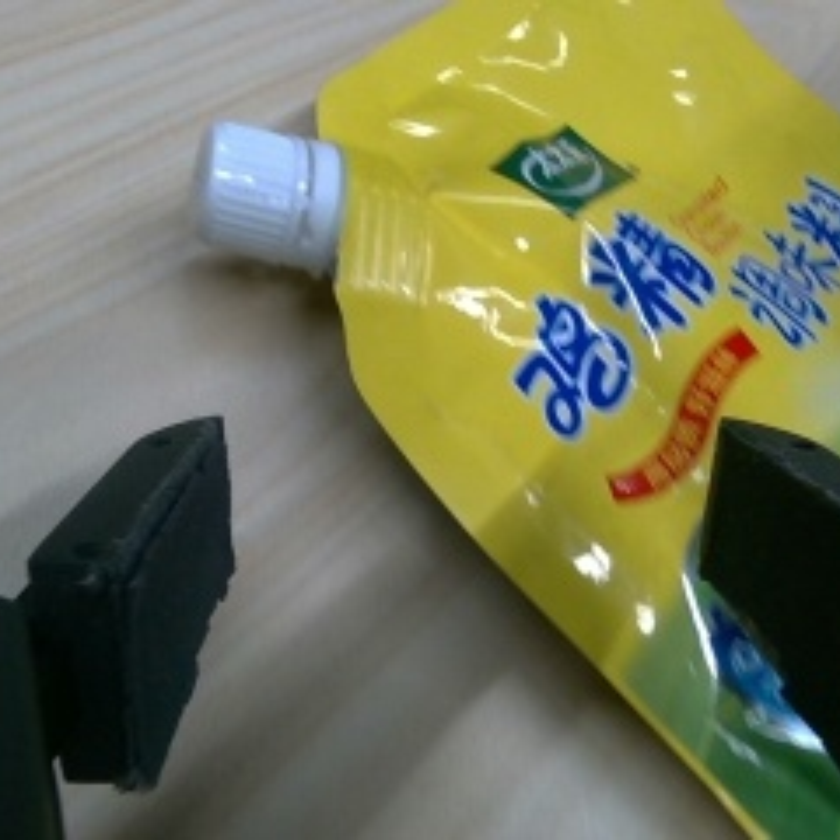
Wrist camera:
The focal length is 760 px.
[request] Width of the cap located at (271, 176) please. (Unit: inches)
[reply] approx. 1.0 in
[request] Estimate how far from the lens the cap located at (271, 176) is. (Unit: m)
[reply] approx. 0.128 m
